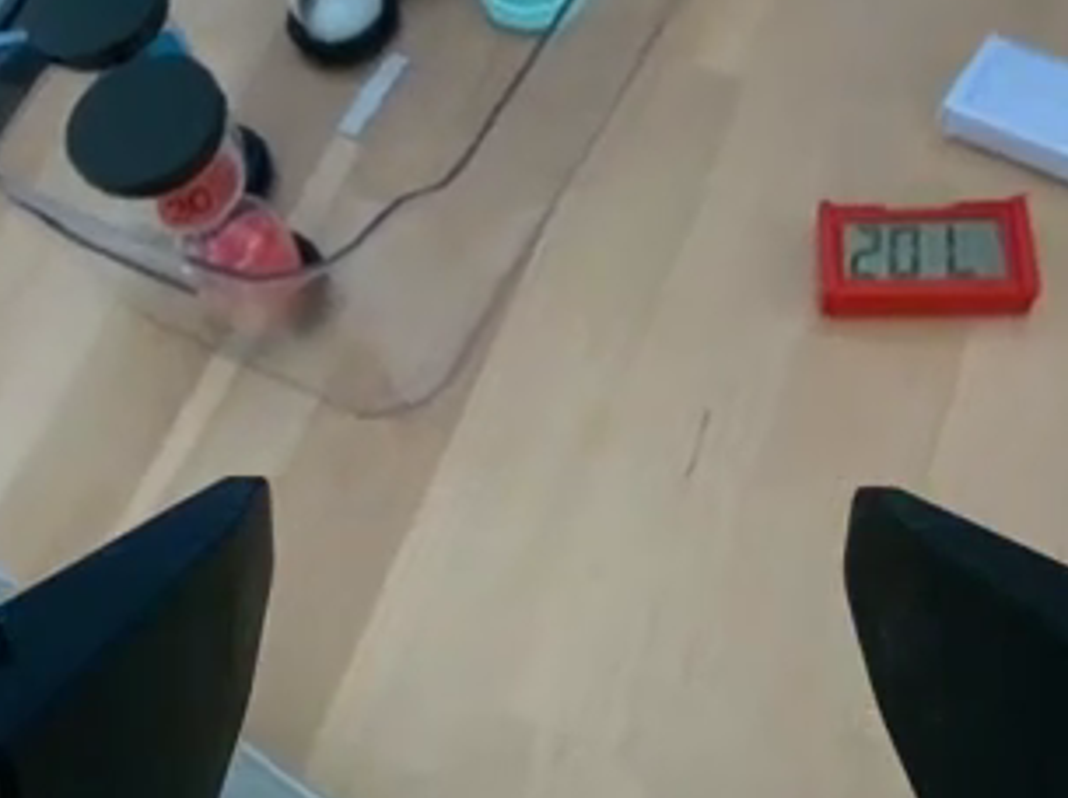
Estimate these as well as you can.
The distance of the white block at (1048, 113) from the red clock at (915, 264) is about 0.069 meters.
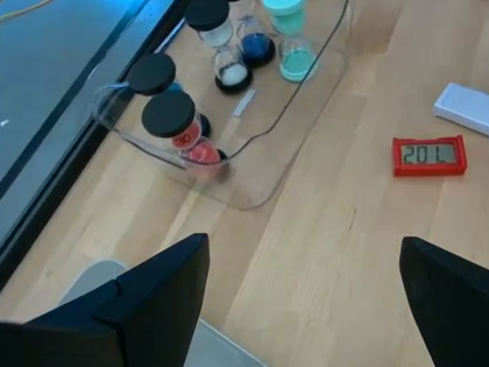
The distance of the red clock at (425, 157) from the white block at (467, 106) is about 0.068 meters.
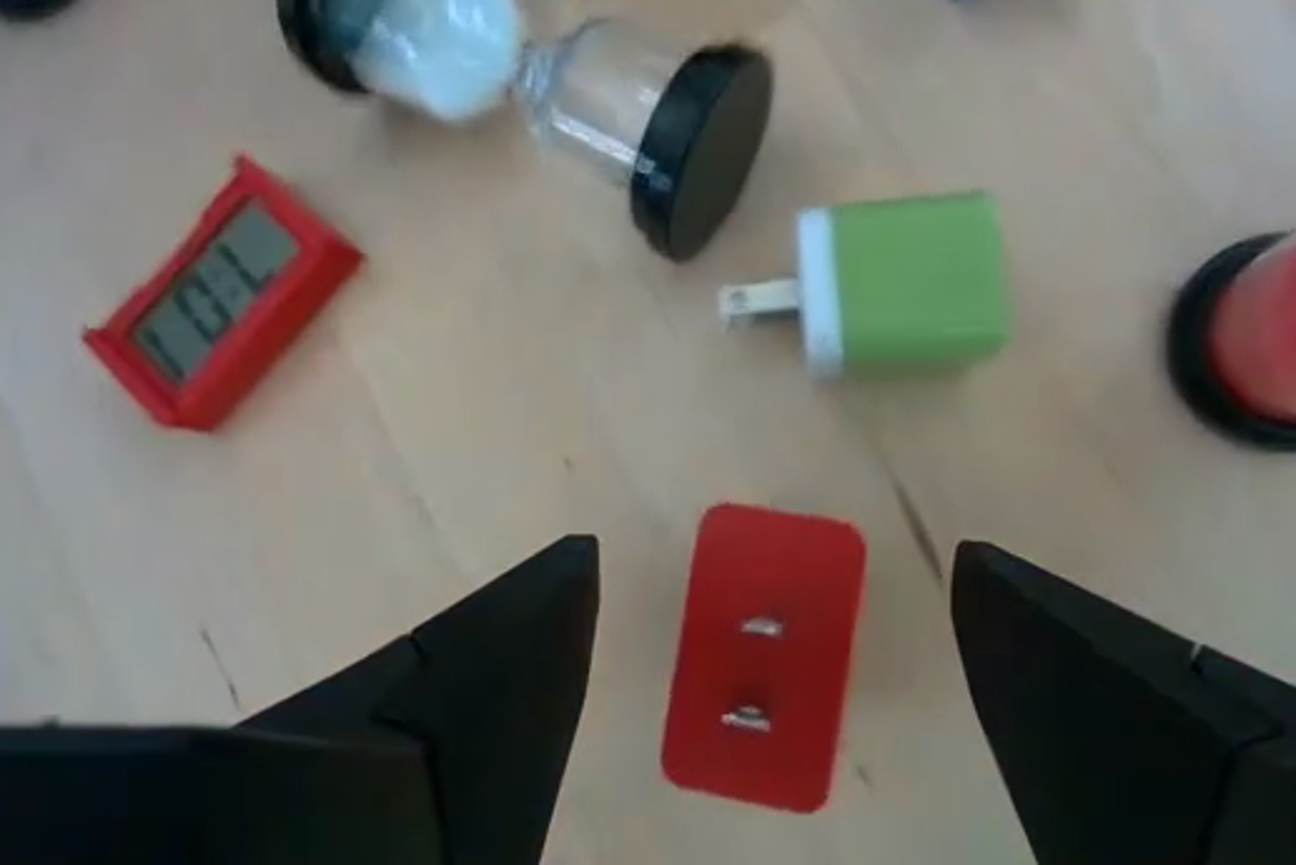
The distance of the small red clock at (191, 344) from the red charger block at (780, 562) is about 0.160 meters.
